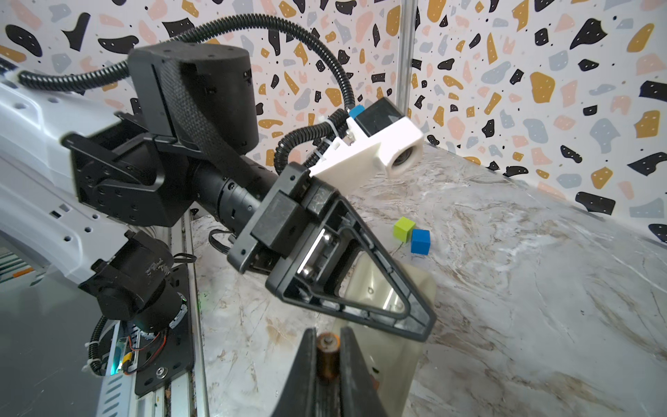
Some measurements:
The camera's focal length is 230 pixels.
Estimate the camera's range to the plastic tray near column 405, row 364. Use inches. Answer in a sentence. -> Seen from the camera, the plastic tray near column 405, row 364 lies at a depth of 4.8 inches.
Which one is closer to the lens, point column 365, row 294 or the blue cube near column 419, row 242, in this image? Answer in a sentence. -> In this photo, of point column 365, row 294 and the blue cube near column 419, row 242, the one closer to the camera is point column 365, row 294.
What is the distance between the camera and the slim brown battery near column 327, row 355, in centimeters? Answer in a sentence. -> The slim brown battery near column 327, row 355 appears at a camera distance of 8.4 centimeters.
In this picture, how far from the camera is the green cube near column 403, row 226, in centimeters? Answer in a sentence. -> From the lens, the green cube near column 403, row 226 is about 44.4 centimeters away.
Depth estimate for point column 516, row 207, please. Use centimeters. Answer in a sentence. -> Measured from the camera, point column 516, row 207 is 49.0 centimeters away.
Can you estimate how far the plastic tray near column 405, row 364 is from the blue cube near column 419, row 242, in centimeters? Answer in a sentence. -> As the crow flies, the blue cube near column 419, row 242 to the plastic tray near column 405, row 364 is 31.8 centimeters.
